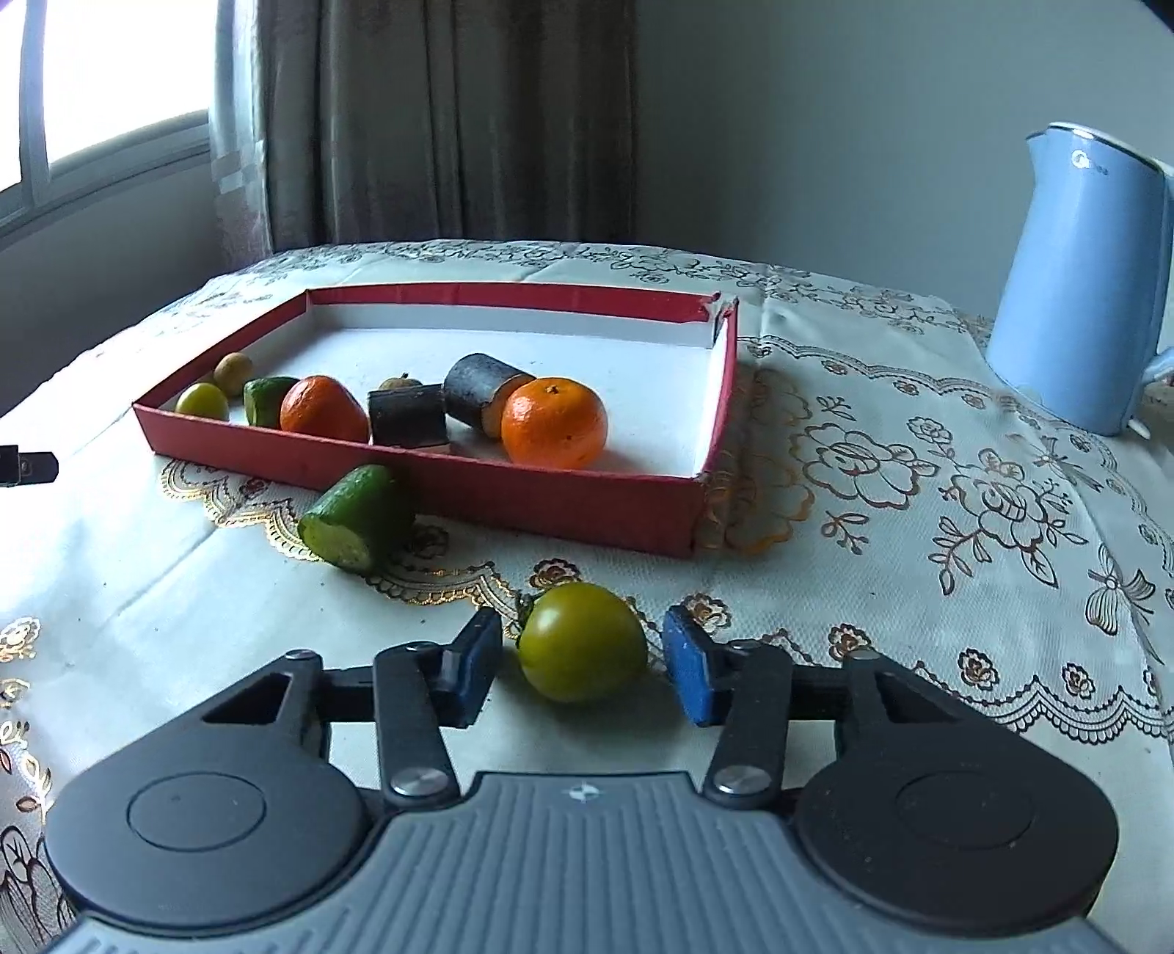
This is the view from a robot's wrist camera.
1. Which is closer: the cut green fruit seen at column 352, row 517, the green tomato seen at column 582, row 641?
green tomato
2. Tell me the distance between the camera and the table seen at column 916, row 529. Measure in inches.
8.1
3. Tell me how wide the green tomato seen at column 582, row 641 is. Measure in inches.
1.3
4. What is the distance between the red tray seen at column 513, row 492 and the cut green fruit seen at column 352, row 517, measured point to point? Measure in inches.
2.2
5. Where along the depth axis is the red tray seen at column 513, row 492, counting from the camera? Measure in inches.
7.5
